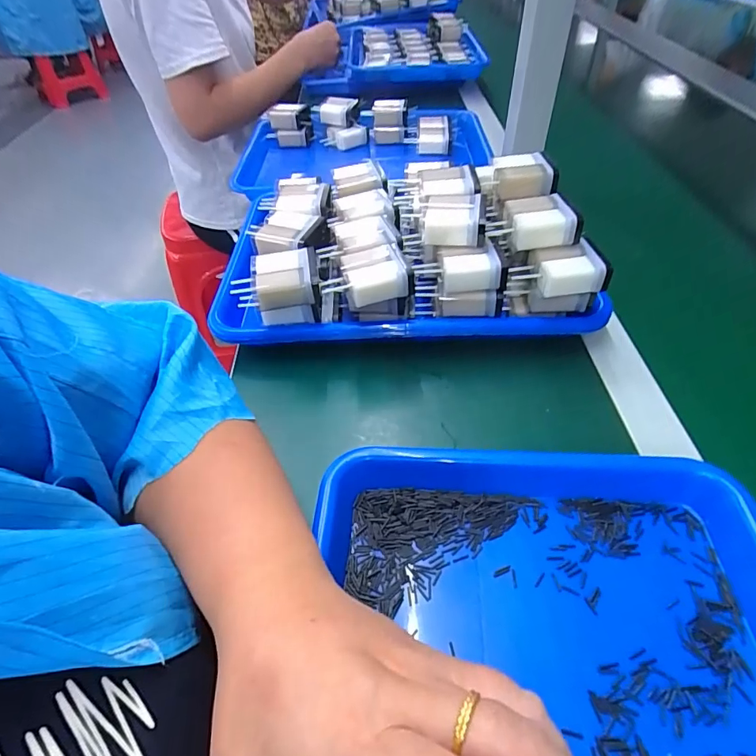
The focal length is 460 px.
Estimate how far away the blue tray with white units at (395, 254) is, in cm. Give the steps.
Endpoints: (220, 285), (609, 275)
Real span: about 35.7 cm
Span in the image = sqrt((609 - 220)^2 + (285 - 275)^2) = 389 px
Depth = focal length * real span / span in the image = 460 * 35.7 / 389 = 42.2 cm
